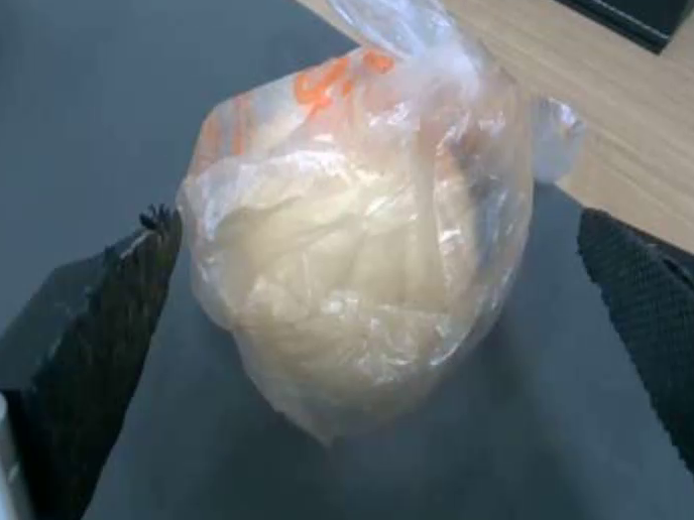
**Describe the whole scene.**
A clear plastic bag with orange printing and pale contents sits on a dark grey surface. Two black textured gripper fingers reach in from the left and right edges. A light wood surface shows at the upper right, with part of a dark object in the corner.

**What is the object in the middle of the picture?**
It is a clear plastic bag with something pale and cream-coloured inside.

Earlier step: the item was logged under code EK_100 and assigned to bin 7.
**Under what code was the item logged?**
EK_100

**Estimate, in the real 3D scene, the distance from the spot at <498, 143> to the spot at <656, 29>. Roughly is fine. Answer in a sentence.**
I'd say 0.22 m.

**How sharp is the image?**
The image is somewhat soft and lacks fine detail.

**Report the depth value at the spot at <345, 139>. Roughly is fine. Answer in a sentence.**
It's roughly 0.11 m from the lens.

